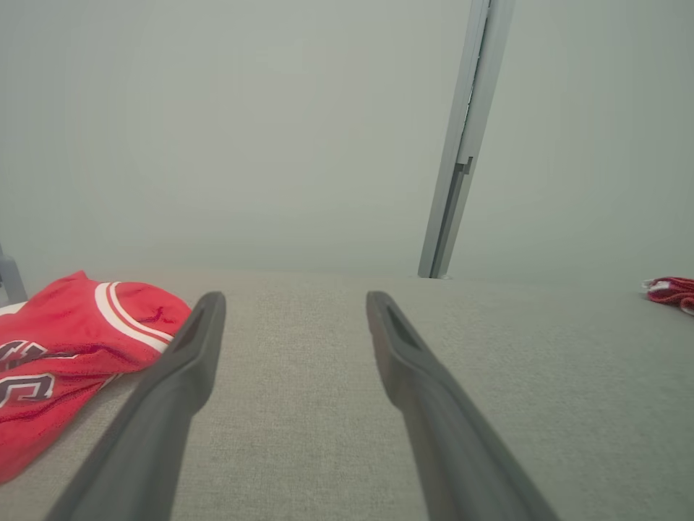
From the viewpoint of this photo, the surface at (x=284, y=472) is 211 millimetres away.
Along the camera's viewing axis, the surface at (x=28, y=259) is 726 millimetres out.
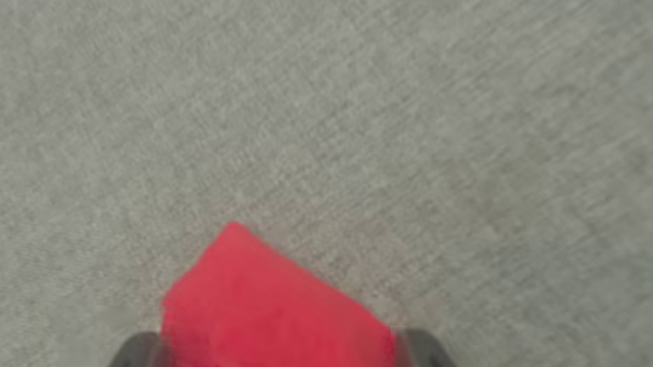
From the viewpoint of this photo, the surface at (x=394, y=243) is 99 millimetres away.
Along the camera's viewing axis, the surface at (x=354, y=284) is 97 millimetres out.
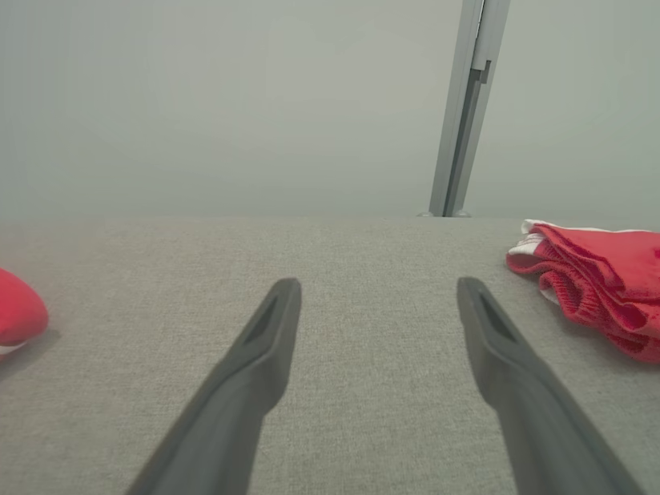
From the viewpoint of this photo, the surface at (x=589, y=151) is 669 millimetres away.
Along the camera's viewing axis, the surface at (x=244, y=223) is 392 millimetres out.
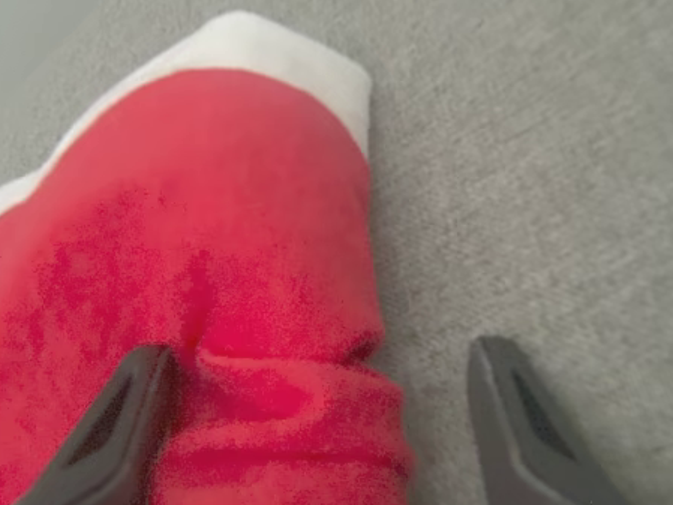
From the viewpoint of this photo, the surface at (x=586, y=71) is 91 millimetres away.
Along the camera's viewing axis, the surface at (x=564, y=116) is 92 millimetres out.
